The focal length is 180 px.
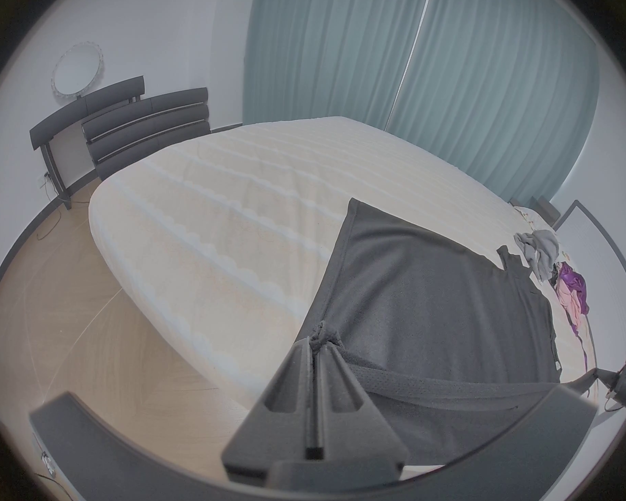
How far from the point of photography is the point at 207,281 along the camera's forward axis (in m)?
0.160

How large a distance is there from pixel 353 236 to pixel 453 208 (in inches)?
14.66

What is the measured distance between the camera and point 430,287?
0.199 meters

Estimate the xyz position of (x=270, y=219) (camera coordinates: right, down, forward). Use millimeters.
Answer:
(-56, -42, 231)

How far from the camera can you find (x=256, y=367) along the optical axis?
4.88 inches

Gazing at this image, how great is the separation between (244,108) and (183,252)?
7.668 feet

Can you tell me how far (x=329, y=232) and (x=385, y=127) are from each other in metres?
1.555

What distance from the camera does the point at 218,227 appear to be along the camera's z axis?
0.205 metres

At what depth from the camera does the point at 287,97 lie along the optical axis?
141.9 centimetres

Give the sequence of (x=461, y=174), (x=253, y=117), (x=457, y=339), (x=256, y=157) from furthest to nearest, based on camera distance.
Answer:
(x=253, y=117), (x=461, y=174), (x=256, y=157), (x=457, y=339)

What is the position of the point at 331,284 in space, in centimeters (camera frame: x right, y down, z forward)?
(1.9, 3.5, 18.1)

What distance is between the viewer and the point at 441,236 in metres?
0.270

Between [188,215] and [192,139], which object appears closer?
[188,215]

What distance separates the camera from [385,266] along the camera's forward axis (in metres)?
0.207

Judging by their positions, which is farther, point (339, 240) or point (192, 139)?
point (192, 139)

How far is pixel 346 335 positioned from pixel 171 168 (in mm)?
416

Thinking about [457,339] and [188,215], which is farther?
[188,215]

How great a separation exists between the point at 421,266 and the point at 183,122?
6.844 ft

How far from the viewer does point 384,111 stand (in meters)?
1.172

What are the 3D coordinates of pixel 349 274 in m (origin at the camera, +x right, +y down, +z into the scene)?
(0.040, 0.027, 0.192)

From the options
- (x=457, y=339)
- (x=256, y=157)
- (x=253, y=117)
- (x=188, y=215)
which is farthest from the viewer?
(x=253, y=117)

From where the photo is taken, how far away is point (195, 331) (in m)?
0.132

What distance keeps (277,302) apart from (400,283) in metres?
0.142
